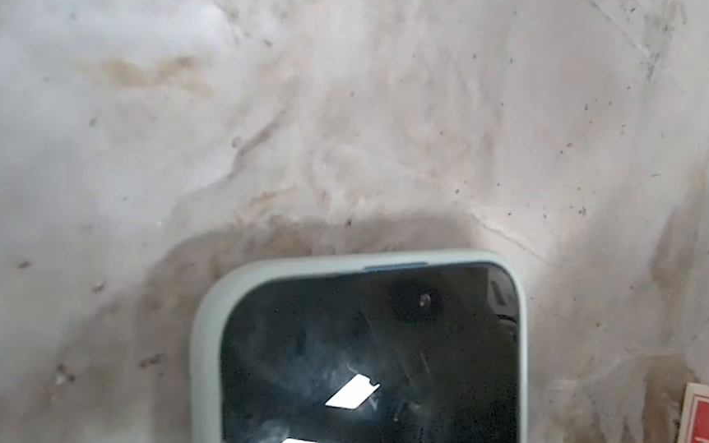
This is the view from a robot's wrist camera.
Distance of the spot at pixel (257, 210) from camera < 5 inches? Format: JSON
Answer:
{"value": true}
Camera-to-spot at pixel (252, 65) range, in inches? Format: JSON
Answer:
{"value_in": 4.1}
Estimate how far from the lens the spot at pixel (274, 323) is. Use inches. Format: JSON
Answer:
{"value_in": 3.7}
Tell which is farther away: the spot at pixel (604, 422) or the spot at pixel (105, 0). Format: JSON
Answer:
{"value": "spot at pixel (604, 422)"}
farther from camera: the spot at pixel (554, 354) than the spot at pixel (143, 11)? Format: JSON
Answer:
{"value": true}
